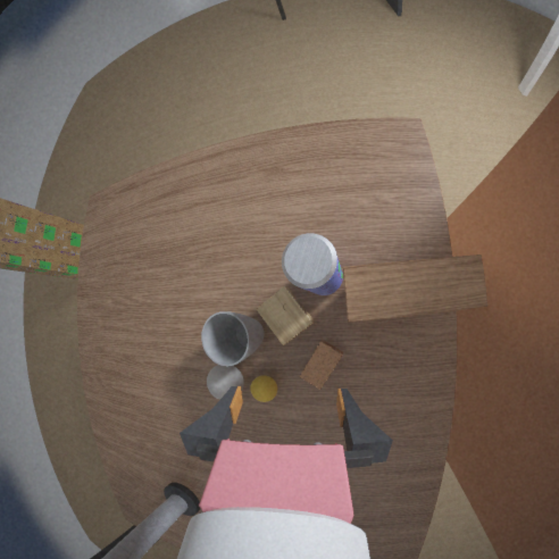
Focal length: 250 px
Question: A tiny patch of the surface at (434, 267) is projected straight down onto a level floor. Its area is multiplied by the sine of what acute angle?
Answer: 90 deg

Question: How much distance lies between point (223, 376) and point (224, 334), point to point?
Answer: 0.061m

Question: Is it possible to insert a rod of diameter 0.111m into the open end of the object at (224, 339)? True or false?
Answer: False

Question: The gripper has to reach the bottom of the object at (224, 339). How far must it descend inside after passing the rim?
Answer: 0.078m

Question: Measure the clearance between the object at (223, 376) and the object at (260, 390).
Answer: 0.012m

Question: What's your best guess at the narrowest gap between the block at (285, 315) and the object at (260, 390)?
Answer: 0.053m

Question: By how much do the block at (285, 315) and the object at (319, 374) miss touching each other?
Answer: 0.027m

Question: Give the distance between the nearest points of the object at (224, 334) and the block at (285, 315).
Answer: 0.010m

